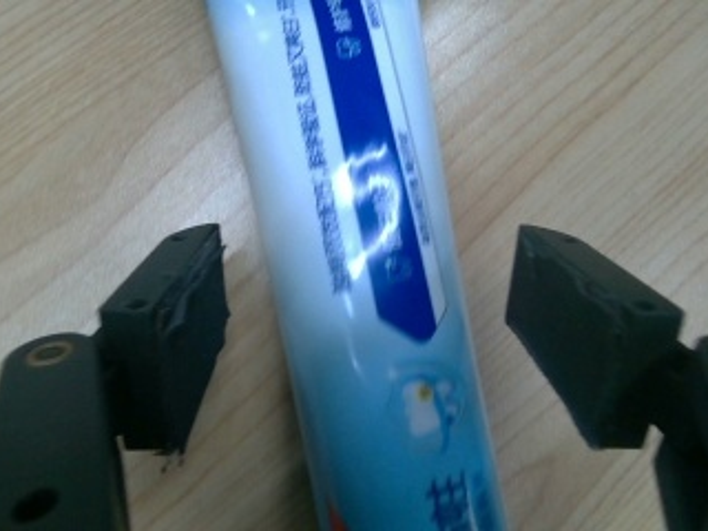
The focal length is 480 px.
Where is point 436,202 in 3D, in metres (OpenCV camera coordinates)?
(0.017, -0.013, 0.097)

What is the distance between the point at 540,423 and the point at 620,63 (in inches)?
3.94

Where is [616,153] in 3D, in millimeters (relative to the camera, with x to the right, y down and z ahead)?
(71, -30, 132)

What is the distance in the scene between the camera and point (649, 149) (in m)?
0.133

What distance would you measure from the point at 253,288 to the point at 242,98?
44 mm

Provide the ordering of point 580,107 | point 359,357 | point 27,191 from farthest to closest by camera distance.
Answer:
point 580,107
point 27,191
point 359,357

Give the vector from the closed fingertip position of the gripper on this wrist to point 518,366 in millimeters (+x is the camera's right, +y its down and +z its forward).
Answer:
(36, 24, 12)

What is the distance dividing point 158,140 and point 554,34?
4.27 inches

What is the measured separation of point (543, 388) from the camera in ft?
0.407

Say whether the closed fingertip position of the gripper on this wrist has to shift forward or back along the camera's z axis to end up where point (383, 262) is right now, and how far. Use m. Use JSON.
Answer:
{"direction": "back", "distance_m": 0.021}

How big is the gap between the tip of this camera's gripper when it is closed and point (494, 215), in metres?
0.036

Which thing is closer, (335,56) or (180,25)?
(335,56)

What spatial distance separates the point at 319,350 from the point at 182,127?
0.067m

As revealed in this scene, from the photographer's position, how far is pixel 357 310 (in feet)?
0.295

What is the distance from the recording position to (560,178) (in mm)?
129

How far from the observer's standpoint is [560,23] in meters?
0.132

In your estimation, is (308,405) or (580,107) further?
(580,107)

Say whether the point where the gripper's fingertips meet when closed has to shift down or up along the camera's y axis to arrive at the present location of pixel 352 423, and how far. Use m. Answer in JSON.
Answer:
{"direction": "down", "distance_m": 0.028}

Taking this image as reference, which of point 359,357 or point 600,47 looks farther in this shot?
point 600,47

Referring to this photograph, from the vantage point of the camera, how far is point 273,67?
97 millimetres

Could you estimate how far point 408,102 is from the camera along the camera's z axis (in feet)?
0.326

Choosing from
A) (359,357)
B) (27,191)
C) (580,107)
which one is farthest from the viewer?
(580,107)

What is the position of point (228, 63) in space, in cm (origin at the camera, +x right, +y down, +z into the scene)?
(-2.8, -4.5, 10.4)

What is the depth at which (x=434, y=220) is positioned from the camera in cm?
9.5

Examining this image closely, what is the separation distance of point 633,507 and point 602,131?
0.099 meters

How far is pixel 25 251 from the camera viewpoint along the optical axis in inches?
4.33
